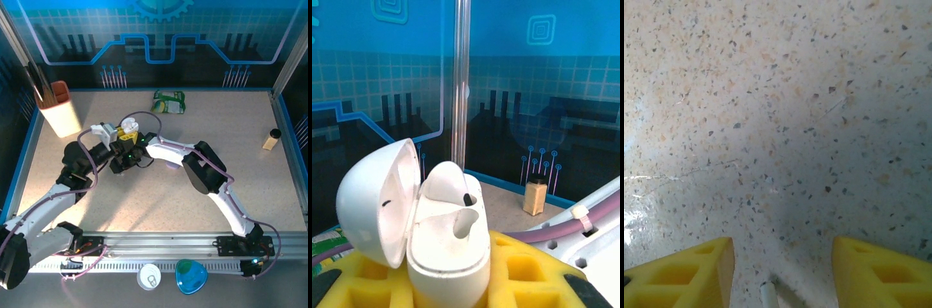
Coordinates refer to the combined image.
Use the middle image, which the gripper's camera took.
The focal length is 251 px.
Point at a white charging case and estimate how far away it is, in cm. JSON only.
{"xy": [448, 246], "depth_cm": 5.7}
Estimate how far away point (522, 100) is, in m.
0.77
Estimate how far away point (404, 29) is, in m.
0.67
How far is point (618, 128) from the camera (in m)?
0.63
